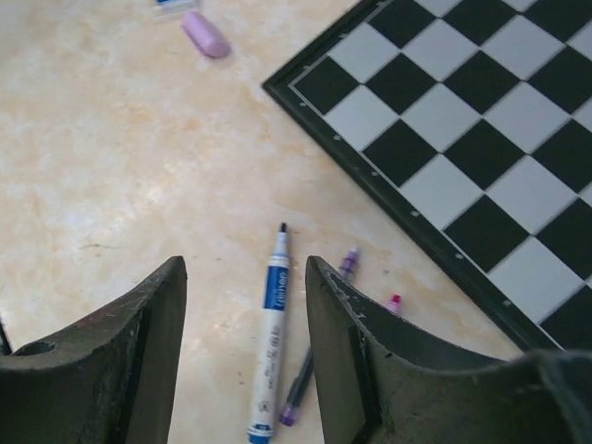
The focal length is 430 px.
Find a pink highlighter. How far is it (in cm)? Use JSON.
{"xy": [209, 41], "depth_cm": 33.3}
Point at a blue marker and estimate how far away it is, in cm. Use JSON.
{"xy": [264, 391], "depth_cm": 26.4}
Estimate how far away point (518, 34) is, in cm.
28.1
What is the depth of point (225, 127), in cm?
33.3
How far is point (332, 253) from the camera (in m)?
0.291
